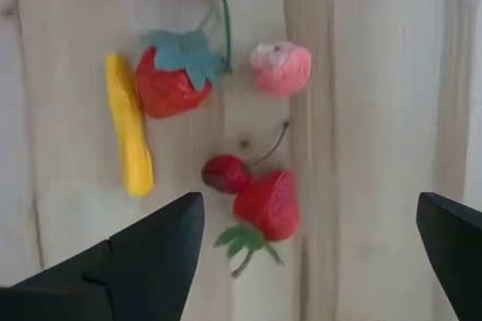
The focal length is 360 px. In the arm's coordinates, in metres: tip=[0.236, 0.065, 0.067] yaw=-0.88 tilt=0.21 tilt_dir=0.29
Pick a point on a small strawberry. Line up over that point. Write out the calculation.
Small strawberry: at (265, 206)
Spot straight below the gripper: (295, 157)
Offset right in the image ≈ -0.016 m
Offset up in the image ≈ -0.018 m
Image right, in the arm's axes = (cos(yaw), sin(yaw)) = (cos(-0.88), sin(-0.88)) = (0.637, -0.771)
Image up, in the arm's axes = (-sin(yaw), cos(yaw)) = (0.771, 0.637)
Move = offset right × image right + offset up × image up = -0.016 × (0.637, -0.771) + (-0.018) × (0.771, 0.637) = (-0.024, 0.001) m
New position = tip + move = (0.236, 0.065) + (-0.024, 0.001) = (0.212, 0.066) m
Length of the move = √((-0.024)² + 0.001²) = 0.024 m
Lined up before the move (within 0.02 m)? 0.024 ≥ 0.02, so no
